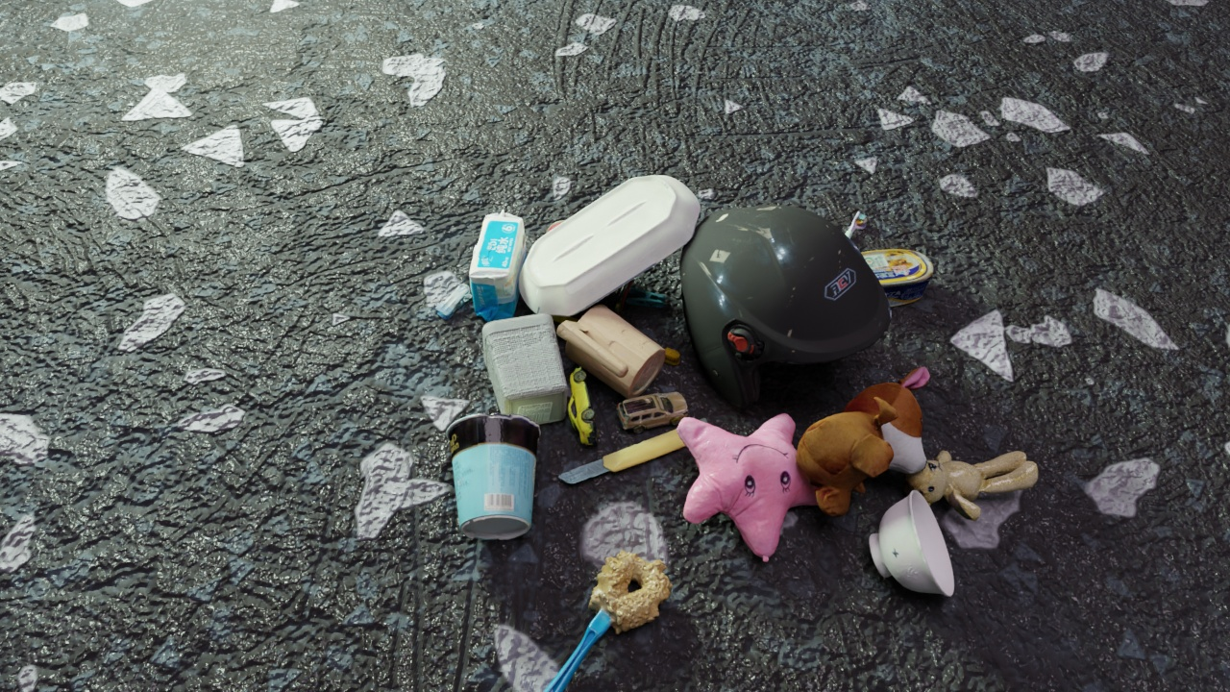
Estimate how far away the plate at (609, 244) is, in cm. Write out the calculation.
Opposite edges: (522, 298), (689, 190)
Actual size ≈ 26.2 cm
Size in pixels = √((689 - 522)² + (298 - 190)²) = 199 px
Focal length ≈ 880 px
Distance from the camera = focal length × actual size / size in pixels = 880 × 26.2 / 199 = 115.9 cm
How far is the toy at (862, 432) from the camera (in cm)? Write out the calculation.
Opposite edges: (796, 451), (929, 378)
Actual size ≈ 17.7 cm
Size in pixels = √((929 - 796)² + (451 - 378)²) = 152 px
Distance from the camera = focal length × actual size / size in pixels = 880 × 17.7 / 152 = 102.5 cm
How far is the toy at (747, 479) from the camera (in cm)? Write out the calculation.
Opposite edges: (766, 421), (766, 562)
Actual size ≈ 16.4 cm
Size in pixels = 562 - 421 = 141 px
Distance from the camera = focal length × actual size / size in pixels = 880 × 16.4 / 141 = 102.4 cm
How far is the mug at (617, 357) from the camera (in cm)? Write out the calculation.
Opposite edges: (564, 320), (651, 383)
Actual size ≈ 13.6 cm
Size in pixels = √((651 - 564)² + (383 - 320)²) = 107 px
Distance from the camera = focal length × actual size / size in pixels = 880 × 13.6 / 107 = 111.9 cm
